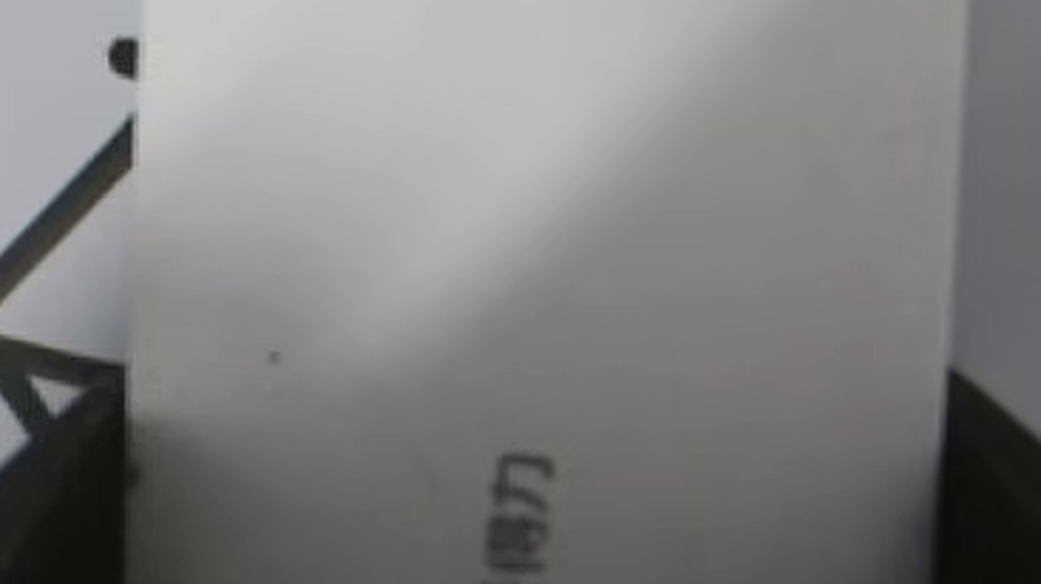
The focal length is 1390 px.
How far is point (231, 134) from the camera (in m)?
0.102
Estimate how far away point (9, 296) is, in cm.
15.6
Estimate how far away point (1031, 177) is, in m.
0.139
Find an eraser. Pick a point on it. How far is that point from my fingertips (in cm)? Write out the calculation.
Where the fingertips would meet: at (517, 455), depth ~ 12.1 cm
Eraser: at (540, 301), depth ~ 10.0 cm
Forward = object depth - fingertip depth = 10.0 - 12.1 = -2.1 cm
Right of the fingertips ~ 0.2 cm
Down from the fingertips ~ -1.5 cm
Straight-line distance = sqrt(forward**2 + right**2 + down**2) = sqrt((-2.1)**2 + 0.2**2 + (-1.5)**2) = 2.6 cm
